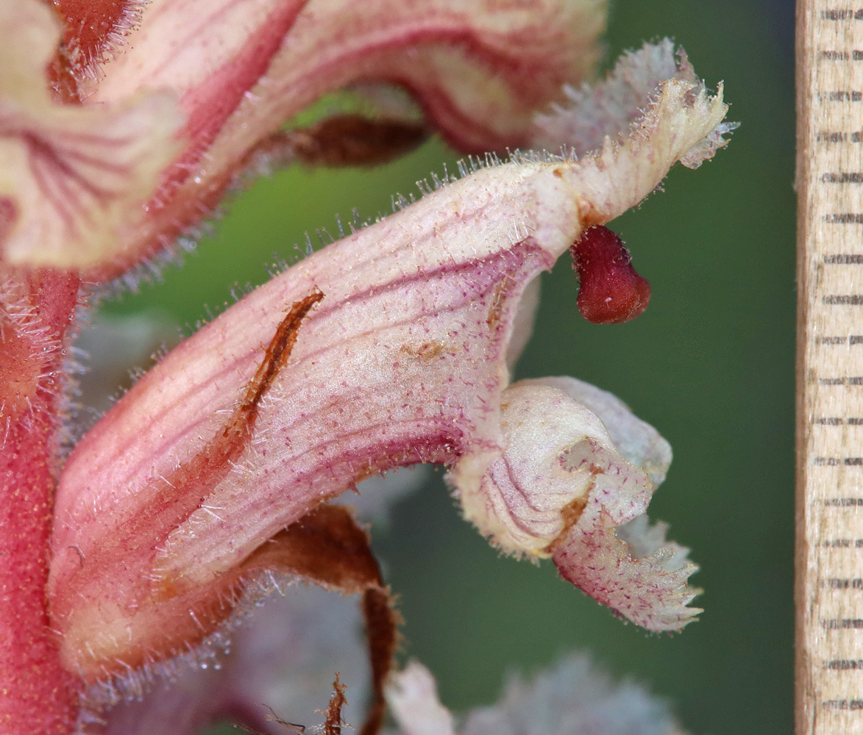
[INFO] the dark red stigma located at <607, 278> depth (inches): 1.3
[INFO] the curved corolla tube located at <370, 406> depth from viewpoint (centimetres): 3.3
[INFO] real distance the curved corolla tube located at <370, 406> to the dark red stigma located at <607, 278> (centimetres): 0.7
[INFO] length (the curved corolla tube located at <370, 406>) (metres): 0.020
